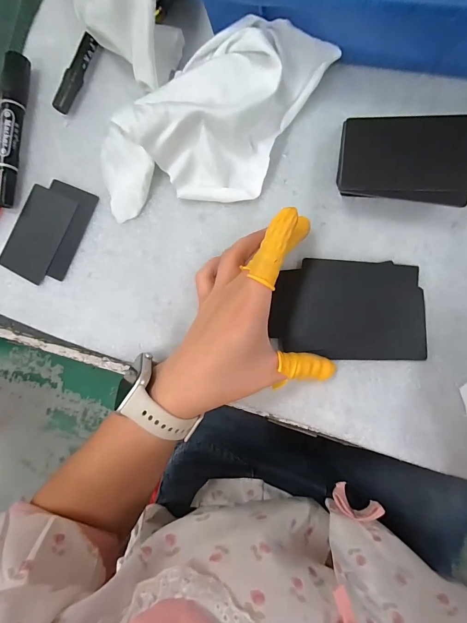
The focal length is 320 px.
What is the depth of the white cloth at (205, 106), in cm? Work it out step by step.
Edges: (116, 221), (337, 46)
True size ≈ 22.6 cm
Size in pixels = √((337 - 116)² + (221 - 46)²) = 282 px
Distance from the camera = focal length × true size / size in pixels = 320 × 22.6 / 282 = 25.6 cm
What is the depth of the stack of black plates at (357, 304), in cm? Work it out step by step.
Edges: (270, 309), (425, 311)
True size ≈ 11.9 cm
Size in pixels = √((425 - 270)² + (311 - 309)²) = 155 px
Distance from the camera = focal length × true size / size in pixels = 320 × 11.9 / 155 = 24.6 cm
